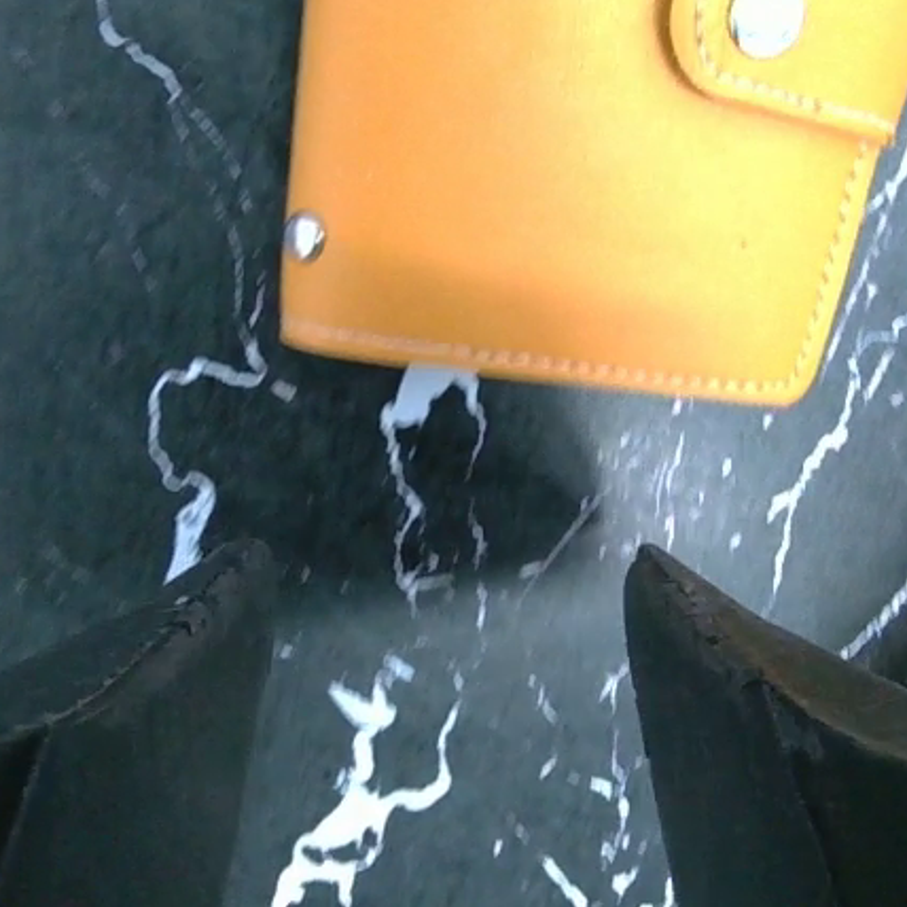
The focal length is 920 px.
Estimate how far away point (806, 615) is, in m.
0.17
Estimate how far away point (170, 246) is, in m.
0.14
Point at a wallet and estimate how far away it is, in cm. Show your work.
Location: (554, 170)
Edge pixels: (294, 128), (871, 173)
Span in pixels = √((871 - 294)² + (173 - 128)²) = 579 px
Actual span ≈ 8.1 cm
Depth = focal length × actual span / span in pixels = 920 × 8.1 / 579 = 12.9 cm
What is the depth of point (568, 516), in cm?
16.1
